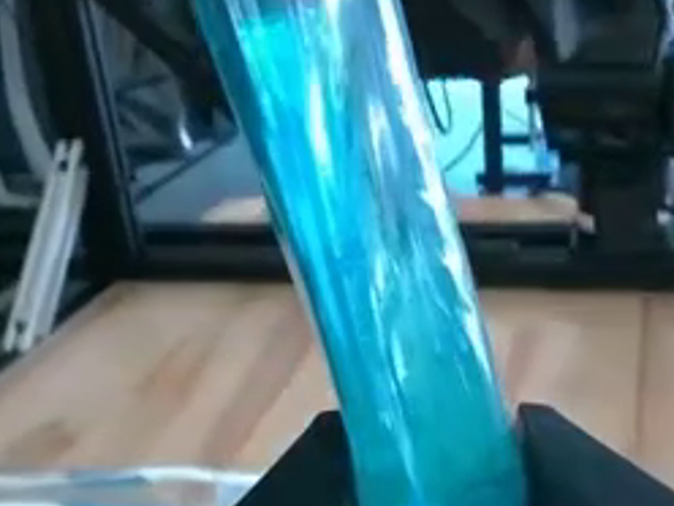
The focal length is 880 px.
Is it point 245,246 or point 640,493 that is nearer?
point 640,493

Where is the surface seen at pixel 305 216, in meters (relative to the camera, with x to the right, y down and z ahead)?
(-0.003, -0.004, 0.095)

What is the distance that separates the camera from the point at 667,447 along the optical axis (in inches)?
15.27

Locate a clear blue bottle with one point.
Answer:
(346,232)

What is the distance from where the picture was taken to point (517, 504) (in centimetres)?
9.2

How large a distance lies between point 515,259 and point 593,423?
0.166m

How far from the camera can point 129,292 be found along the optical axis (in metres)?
0.634

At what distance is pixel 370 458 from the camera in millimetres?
90

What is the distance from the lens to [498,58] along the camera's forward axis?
0.201 m

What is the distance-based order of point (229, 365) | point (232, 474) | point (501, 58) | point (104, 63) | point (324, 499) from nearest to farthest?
point (324, 499), point (501, 58), point (232, 474), point (229, 365), point (104, 63)

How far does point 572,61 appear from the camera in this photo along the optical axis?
49.7cm

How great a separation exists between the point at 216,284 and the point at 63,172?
12.7 cm

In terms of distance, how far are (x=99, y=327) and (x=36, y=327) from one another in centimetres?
3.9

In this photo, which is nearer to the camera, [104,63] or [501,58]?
[501,58]

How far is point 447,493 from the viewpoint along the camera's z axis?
0.089 metres

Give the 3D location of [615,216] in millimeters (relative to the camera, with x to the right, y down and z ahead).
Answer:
(170, -22, 539)

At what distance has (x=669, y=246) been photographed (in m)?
0.534
